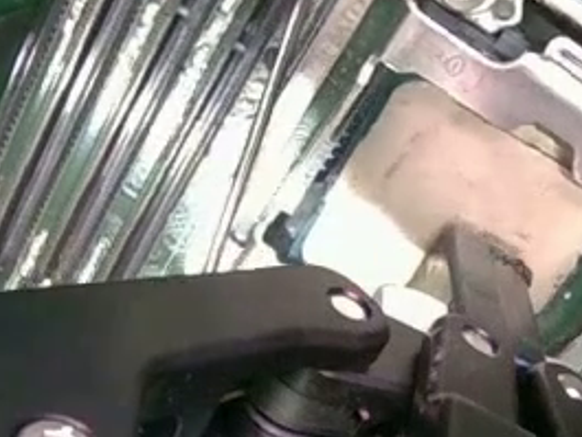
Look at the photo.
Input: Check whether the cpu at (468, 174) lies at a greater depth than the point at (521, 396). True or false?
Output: true
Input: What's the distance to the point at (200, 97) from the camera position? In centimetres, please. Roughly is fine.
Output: 15 cm
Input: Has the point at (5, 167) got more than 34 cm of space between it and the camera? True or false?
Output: false
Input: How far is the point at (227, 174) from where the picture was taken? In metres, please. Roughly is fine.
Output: 0.16 m
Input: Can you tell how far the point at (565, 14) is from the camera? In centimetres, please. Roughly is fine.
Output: 14 cm
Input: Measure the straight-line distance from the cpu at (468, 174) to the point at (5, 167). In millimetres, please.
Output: 81 mm
